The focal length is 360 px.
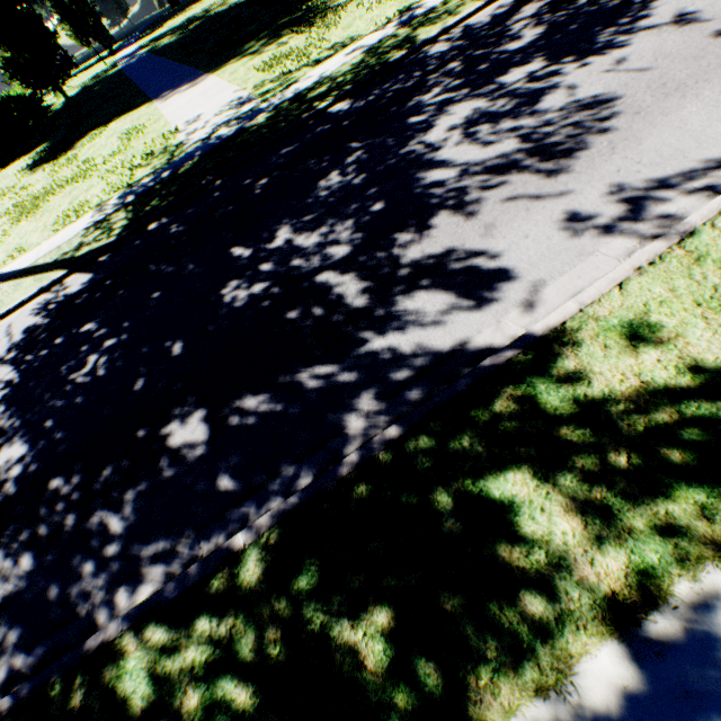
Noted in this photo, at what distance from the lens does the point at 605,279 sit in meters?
3.69

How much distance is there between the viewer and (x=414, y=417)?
355 centimetres

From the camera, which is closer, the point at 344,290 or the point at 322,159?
the point at 344,290

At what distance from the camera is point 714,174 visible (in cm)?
411

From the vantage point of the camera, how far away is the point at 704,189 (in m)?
4.03

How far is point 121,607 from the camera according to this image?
3611 mm

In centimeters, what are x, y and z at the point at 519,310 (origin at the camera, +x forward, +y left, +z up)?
(397, -176, 55)

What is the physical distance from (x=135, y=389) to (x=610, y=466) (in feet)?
19.8

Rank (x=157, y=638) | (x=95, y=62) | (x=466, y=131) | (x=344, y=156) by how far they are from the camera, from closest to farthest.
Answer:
1. (x=157, y=638)
2. (x=466, y=131)
3. (x=344, y=156)
4. (x=95, y=62)

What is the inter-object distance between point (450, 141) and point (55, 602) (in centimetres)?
856

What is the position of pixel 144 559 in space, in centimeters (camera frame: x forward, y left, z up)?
(383, 229, -211)

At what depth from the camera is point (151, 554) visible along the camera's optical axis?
151 inches

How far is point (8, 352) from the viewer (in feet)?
25.7

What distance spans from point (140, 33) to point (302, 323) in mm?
80774

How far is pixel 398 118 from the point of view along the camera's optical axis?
25.2ft

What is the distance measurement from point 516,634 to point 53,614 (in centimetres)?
461

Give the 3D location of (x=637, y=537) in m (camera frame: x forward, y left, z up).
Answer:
(2.47, -1.90, -1.22)

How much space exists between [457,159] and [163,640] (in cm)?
731

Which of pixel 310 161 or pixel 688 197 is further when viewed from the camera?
pixel 310 161

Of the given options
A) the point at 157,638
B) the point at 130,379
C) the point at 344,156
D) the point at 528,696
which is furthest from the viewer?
the point at 344,156

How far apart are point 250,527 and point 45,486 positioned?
11.9ft

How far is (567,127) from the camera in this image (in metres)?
5.50

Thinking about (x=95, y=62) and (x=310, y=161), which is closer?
(x=310, y=161)
